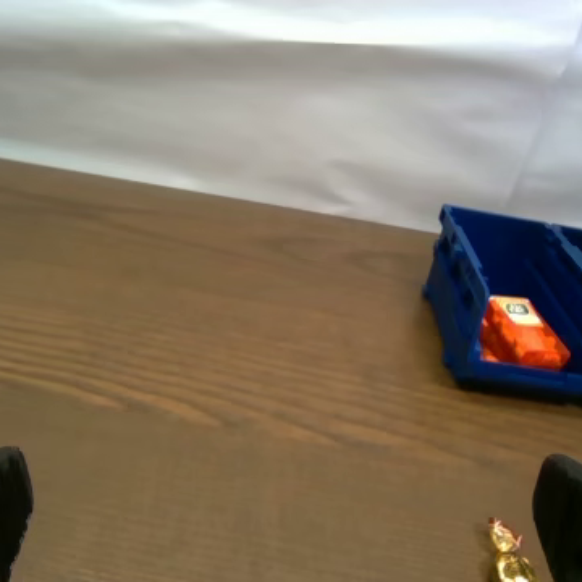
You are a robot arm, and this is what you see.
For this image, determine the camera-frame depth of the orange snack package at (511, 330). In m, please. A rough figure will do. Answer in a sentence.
The z-distance from the camera to the orange snack package at (511, 330) is 0.38 metres.
